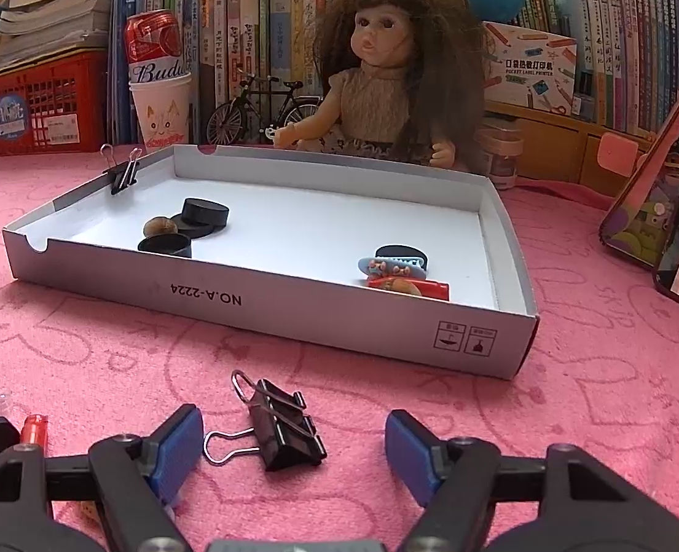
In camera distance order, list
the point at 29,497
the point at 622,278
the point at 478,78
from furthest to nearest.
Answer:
the point at 478,78 → the point at 622,278 → the point at 29,497

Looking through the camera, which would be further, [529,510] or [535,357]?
[535,357]

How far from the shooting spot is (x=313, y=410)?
179 mm

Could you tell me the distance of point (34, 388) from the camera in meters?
0.17

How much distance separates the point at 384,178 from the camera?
39.9 centimetres

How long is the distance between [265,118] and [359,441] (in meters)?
0.49

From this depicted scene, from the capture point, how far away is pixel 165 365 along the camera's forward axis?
0.628 feet

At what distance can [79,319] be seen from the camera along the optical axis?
0.706ft

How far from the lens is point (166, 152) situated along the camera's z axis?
0.42 metres

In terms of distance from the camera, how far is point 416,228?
35.0cm

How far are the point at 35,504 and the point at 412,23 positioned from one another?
1.499 ft

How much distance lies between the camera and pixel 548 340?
23.5cm

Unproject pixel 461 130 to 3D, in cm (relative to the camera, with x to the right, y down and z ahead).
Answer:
(12.2, -14.5, 42.7)

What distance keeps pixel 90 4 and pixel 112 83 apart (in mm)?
126

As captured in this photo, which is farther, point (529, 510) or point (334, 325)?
point (334, 325)

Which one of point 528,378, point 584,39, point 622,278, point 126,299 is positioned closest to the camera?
point 528,378

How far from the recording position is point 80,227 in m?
0.30

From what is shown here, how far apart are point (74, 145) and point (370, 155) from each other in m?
0.43

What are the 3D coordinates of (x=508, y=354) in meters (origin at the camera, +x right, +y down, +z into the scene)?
(0.077, 0.034, 0.196)

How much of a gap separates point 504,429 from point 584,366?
2.98 inches

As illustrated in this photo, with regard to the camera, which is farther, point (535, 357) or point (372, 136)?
point (372, 136)

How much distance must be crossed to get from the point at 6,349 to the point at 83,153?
466 mm

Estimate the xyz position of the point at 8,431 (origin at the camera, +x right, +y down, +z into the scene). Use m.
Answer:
(-0.118, 0.055, 0.127)
